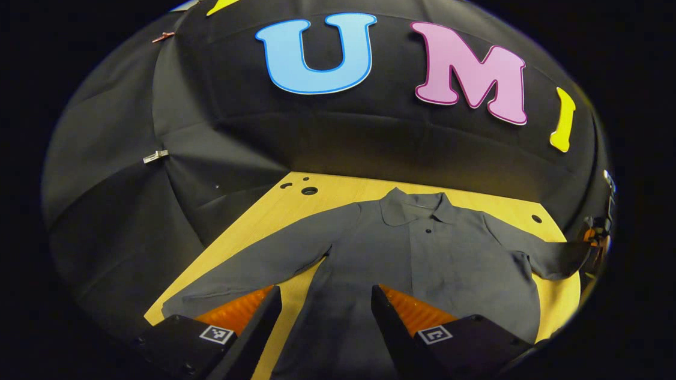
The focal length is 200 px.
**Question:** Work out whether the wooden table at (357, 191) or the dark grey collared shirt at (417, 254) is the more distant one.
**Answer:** wooden table

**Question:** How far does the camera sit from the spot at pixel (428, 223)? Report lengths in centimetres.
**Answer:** 44.3

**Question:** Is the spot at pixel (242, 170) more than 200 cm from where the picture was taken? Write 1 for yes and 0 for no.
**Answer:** 0

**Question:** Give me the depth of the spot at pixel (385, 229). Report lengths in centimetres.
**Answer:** 43.7

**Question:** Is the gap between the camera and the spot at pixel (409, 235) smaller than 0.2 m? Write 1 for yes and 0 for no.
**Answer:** 0

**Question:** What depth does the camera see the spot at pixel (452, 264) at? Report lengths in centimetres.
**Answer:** 30.2

